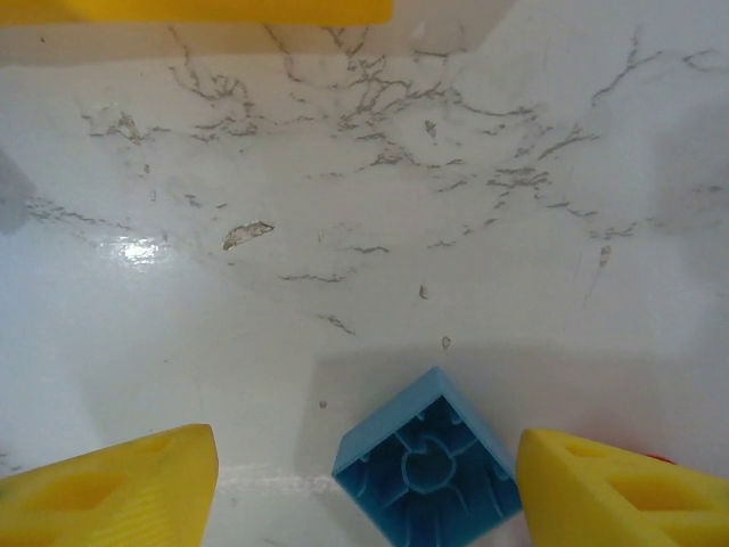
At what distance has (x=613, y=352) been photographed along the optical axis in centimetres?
11.4

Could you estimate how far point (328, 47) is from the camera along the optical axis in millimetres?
112

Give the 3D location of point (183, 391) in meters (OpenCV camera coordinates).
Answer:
(-0.051, 0.032, 0.125)

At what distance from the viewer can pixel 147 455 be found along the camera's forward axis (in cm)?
7.6

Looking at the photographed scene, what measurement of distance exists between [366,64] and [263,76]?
0.087 ft

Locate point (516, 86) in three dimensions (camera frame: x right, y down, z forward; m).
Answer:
(0.037, -0.047, 0.109)

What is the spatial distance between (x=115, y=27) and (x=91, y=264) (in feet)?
0.207

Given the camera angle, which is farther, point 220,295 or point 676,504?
point 220,295

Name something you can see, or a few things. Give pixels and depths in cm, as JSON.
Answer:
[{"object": "upturned blue brick", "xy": [424, 467], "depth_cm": 10.7}]

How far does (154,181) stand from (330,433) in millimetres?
83

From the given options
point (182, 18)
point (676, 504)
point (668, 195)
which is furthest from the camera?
point (668, 195)

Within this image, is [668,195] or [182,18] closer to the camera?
[182,18]

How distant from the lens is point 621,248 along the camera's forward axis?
11.1 centimetres

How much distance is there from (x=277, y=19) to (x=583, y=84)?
0.073 metres

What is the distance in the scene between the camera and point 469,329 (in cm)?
11.6

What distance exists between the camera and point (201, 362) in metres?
0.124

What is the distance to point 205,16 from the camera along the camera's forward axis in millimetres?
88

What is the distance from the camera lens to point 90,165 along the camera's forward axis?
0.396 feet
